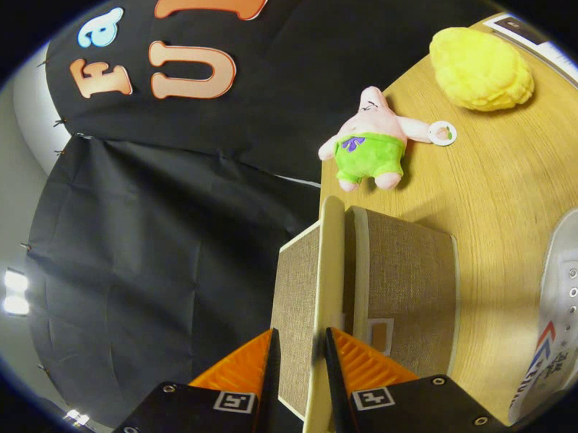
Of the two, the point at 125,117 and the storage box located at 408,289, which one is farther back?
point at 125,117
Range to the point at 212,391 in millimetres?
61
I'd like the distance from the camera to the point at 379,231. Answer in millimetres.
203
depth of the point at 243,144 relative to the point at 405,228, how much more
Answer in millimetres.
731
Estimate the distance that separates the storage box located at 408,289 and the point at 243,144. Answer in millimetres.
921
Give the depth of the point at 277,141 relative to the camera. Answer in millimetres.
922
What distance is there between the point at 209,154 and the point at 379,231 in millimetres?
962
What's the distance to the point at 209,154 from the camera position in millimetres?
993
